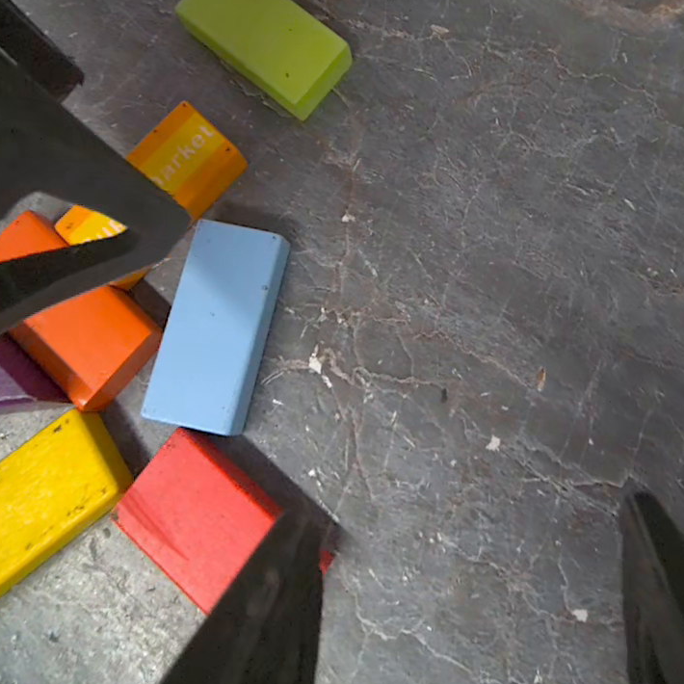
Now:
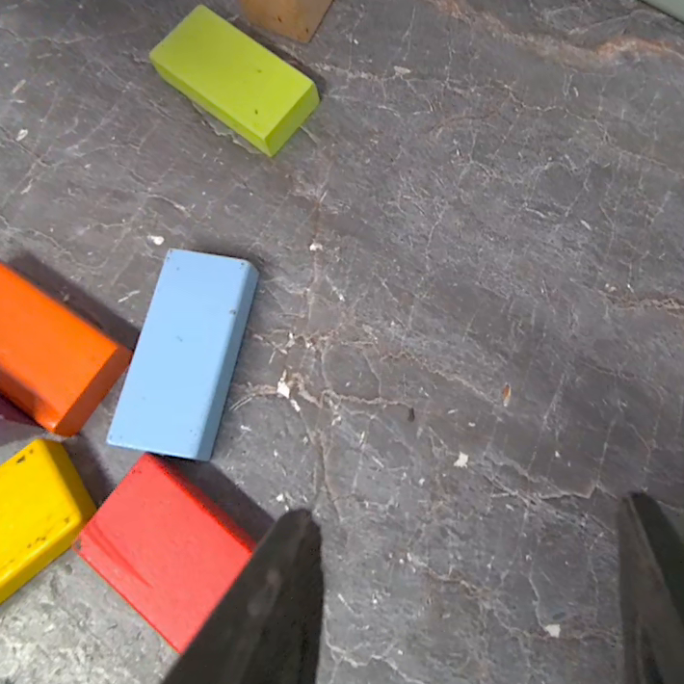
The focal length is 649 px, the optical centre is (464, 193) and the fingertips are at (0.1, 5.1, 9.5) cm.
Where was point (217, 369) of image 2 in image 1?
[248, 345]
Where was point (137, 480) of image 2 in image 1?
[171, 453]
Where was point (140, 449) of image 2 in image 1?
[173, 423]
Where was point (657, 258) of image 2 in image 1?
out of view
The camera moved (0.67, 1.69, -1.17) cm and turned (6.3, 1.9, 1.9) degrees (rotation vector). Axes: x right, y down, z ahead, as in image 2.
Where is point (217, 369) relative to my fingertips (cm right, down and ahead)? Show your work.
Same point in image 1: (248, 345)
Lens distortion: small
With the camera's turn undone = (248, 345) rotated by (-6.3, -1.9, -1.9) degrees = (223, 433)
Shift in y = 433 - 369 = 64 px
Pixels from centre = 433 - 193 = 240 px
Depth = (focal length * move down - pixels from centre * move ahead) / shift = (649 * 1.69 - 240 * (-1.17)) / 64 = (1096.81 - (-280.8)) / 64 = 1377.61 / 64 = 21.5 cm
Right of the camera: about -8.2 cm
Down from the camera: about 5.5 cm
Offset = (right, down, depth) - fingertips = (-8.2, 5.5, 21.5) - (0.1, 5.1, 9.5) = (-8.3, 0.4, 12.0) cm
Would closing now pinch that exact spot? no
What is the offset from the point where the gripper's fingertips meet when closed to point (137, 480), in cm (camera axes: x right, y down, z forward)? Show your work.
Same point in image 1: (171, 453)
Lens distortion: small
With the camera's turn undone = (171, 453) rotated by (-6.3, -1.9, -1.9) degrees = (139, 556)
Shift in y = 556 - 480 = 76 px
Pixels from centre = 556 - 193 = 363 px
Depth = (focal length * move down - pixels from centre * move ahead) / shift = (649 * 1.69 - 363 * (-1.17)) / 76 = (1096.81 - (-424.71)) / 76 = 1521.52 / 76 = 20.0 cm
Right of the camera: about -10.1 cm
Down from the camera: about 8.3 cm
Offset = (right, down, depth) - fingertips = (-10.1, 8.3, 20.0) - (0.1, 5.1, 9.5) = (-10.2, 3.2, 10.5) cm
Would closing now pinch that exact spot? no
